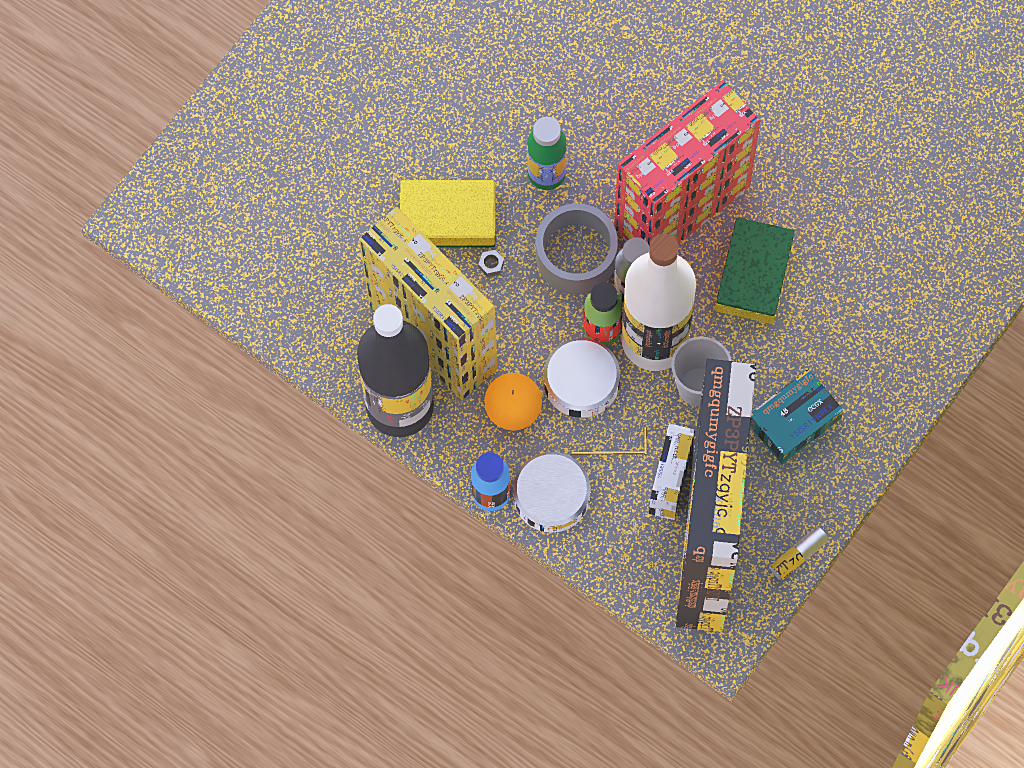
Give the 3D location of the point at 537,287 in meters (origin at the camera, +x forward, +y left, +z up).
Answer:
(3.841, -0.029, 0.109)

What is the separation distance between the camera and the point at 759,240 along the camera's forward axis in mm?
3820

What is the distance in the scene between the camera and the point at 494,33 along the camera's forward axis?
12.914ft

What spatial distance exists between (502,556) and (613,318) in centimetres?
85.3

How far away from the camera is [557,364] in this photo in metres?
3.776

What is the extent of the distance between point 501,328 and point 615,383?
0.152 m

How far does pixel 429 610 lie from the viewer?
4508 mm

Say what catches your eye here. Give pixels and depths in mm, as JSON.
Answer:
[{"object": "bottle", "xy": [657, 305], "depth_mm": 3619}, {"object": "battery", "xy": [799, 553], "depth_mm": 3722}]

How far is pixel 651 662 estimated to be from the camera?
448.4 cm

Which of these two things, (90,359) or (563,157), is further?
(90,359)

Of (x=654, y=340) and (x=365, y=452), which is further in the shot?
(x=365, y=452)

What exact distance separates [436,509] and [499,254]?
0.782 meters

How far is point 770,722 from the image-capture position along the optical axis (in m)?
4.458

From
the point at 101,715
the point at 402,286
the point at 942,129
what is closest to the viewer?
the point at 402,286

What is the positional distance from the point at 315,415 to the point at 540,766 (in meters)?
0.568

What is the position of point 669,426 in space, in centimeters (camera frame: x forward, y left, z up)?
(371.6, -17.2, -4.6)

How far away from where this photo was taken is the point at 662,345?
3.724m

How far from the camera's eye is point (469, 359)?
369.2 cm
